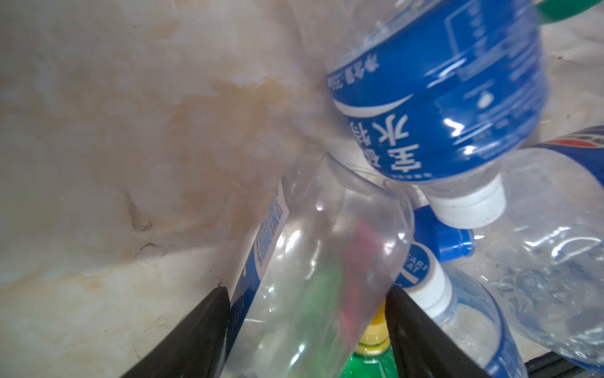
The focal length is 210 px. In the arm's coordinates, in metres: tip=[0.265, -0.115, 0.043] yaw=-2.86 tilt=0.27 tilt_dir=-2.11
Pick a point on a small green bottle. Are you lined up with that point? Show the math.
Small green bottle: at (372, 363)
Spot straight below the gripper: (291, 252)
Gap right in the image ≈ 0.036 m
Gap up in the image ≈ -0.042 m
Image right, in the arm's axes = (cos(yaw), sin(yaw)) = (cos(-2.86), sin(-2.86)) = (-0.961, -0.278)
Image up, in the arm's axes = (-sin(yaw), cos(yaw)) = (0.278, -0.961)
Move = gap right × image right + gap up × image up = 0.036 × (-0.961, -0.278) + (-0.042) × (0.278, -0.961) = (-0.046, 0.030) m
New position = tip + move = (0.265, -0.115) + (-0.046, 0.030) = (0.219, -0.085) m
Distance to move = √((-0.046)² + 0.030²) = 0.055 m
Lined up (within 0.02 m)? 0.055 ≥ 0.02, so no
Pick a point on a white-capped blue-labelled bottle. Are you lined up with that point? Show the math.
White-capped blue-labelled bottle: at (437, 85)
Spot straight below the gripper: (291, 252)
Gap right in the image ≈ 0.032 m
Gap up in the image ≈ 0.081 m
Image right, in the arm's axes = (cos(yaw), sin(yaw)) = (cos(-2.86), sin(-2.86)) = (-0.961, -0.278)
Image up, in the arm's axes = (-sin(yaw), cos(yaw)) = (0.278, -0.961)
Move = gap right × image right + gap up × image up = 0.032 × (-0.961, -0.278) + 0.081 × (0.278, -0.961) = (-0.008, -0.087) m
New position = tip + move = (0.265, -0.115) + (-0.008, -0.087) = (0.257, -0.202) m
Distance to move = √((-0.008)² + (-0.087)²) = 0.087 m
Lined up (within 0.02 m)? 0.087 ≥ 0.02, so no
